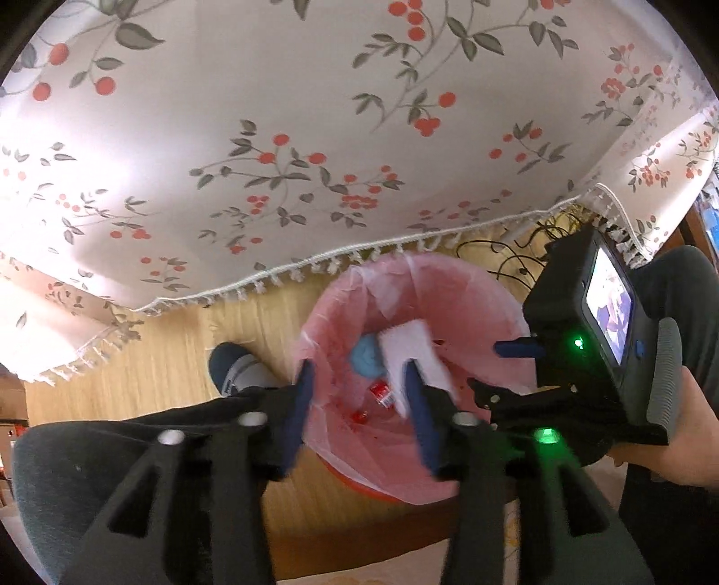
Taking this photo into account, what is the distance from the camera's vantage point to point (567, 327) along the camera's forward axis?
0.278ft

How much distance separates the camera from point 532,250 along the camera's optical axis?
653 mm

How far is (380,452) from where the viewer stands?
1.166ft

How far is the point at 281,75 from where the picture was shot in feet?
0.270

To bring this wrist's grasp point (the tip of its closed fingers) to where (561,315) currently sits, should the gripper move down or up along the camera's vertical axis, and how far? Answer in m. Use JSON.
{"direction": "up", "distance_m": 0.028}

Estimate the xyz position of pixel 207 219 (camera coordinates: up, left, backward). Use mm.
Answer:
(54, 101, -164)

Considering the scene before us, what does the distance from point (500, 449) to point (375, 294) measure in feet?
0.965

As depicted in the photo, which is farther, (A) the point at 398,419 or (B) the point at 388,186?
(A) the point at 398,419

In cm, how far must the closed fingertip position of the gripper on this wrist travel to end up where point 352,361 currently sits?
37.1

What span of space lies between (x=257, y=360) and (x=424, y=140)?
514 mm

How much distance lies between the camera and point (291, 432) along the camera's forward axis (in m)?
0.082

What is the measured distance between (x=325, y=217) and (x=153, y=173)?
0.422 feet

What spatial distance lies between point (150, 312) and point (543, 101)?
45.2 centimetres

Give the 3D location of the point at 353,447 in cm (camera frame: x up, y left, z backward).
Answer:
(-18.6, 0.2, -31.1)

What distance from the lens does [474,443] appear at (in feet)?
0.215

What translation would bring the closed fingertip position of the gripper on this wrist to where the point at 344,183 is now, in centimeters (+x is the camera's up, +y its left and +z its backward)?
(10.9, 0.7, -3.6)

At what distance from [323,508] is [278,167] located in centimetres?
63.2

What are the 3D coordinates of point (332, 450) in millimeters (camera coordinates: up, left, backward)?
(-165, 25, -270)

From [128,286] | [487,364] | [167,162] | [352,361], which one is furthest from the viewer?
[352,361]

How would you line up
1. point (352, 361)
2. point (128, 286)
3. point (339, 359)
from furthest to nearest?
point (352, 361)
point (339, 359)
point (128, 286)

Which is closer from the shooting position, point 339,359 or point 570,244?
point 570,244

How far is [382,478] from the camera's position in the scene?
276 millimetres

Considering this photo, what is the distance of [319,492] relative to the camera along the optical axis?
1.600ft

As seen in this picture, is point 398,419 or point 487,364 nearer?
point 487,364

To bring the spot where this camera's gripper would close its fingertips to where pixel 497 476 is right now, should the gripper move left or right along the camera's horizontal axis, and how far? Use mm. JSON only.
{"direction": "right", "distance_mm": 35}

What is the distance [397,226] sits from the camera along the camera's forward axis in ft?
0.787
